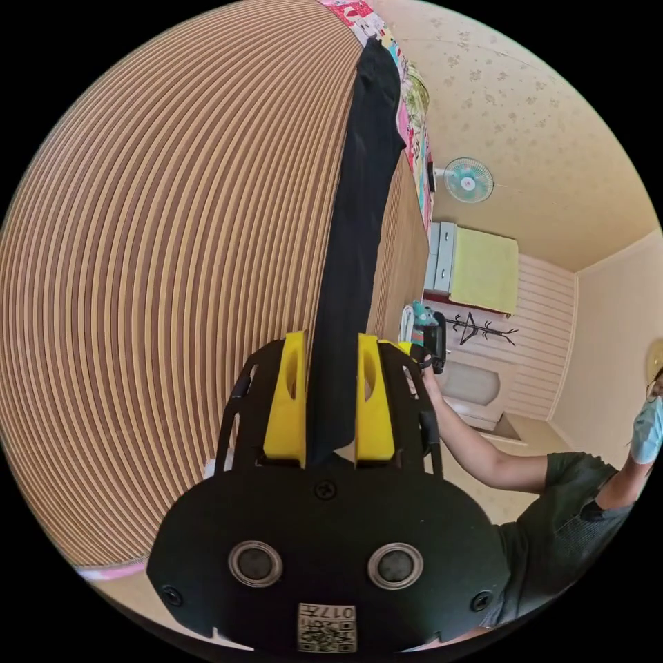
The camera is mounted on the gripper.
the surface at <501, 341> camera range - 223 centimeters
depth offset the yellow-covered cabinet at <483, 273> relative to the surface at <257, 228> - 189 centimeters
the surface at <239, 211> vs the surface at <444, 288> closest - the surface at <239, 211>
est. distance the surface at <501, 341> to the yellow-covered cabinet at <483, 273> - 105 centimeters
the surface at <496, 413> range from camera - 231 centimeters
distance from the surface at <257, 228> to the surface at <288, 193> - 6 centimeters
